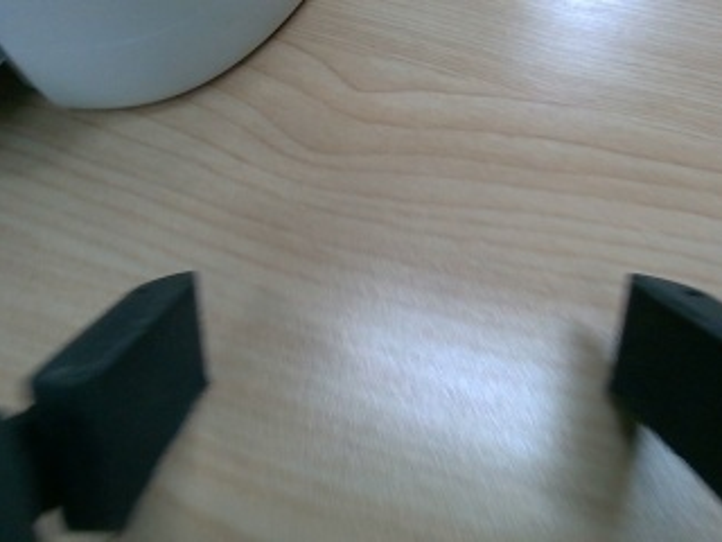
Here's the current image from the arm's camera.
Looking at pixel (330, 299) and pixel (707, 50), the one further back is pixel (707, 50).
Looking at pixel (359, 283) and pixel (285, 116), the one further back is pixel (285, 116).
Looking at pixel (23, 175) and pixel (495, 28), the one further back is pixel (495, 28).
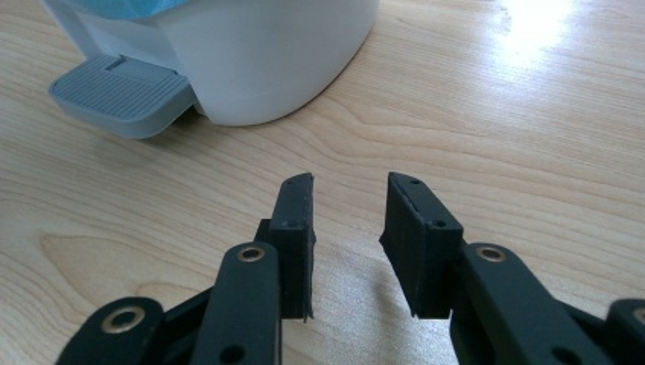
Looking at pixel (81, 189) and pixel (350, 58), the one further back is pixel (350, 58).
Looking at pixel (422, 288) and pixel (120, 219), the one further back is pixel (120, 219).
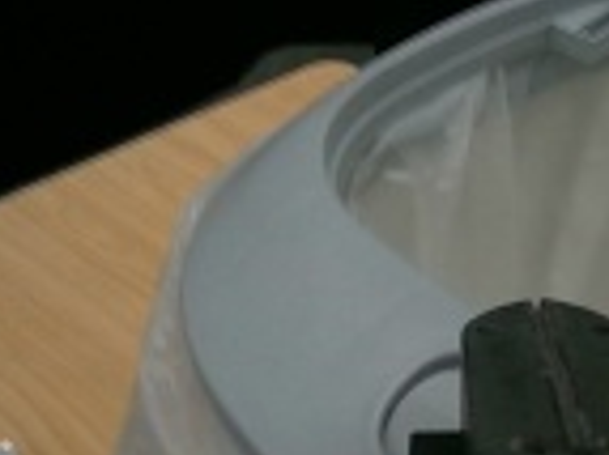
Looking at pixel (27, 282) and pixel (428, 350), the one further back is pixel (27, 282).
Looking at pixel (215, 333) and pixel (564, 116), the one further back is pixel (564, 116).
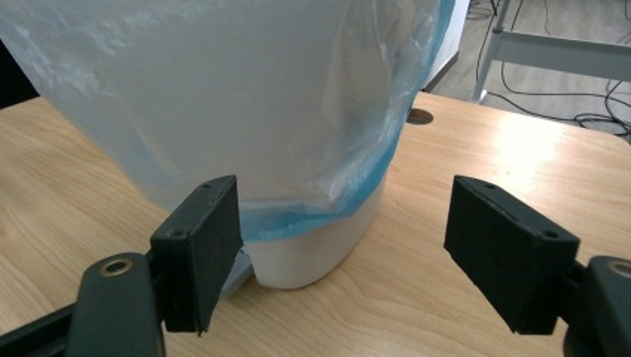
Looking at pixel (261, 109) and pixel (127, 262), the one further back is pixel (261, 109).
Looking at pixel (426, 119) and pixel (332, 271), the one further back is pixel (426, 119).
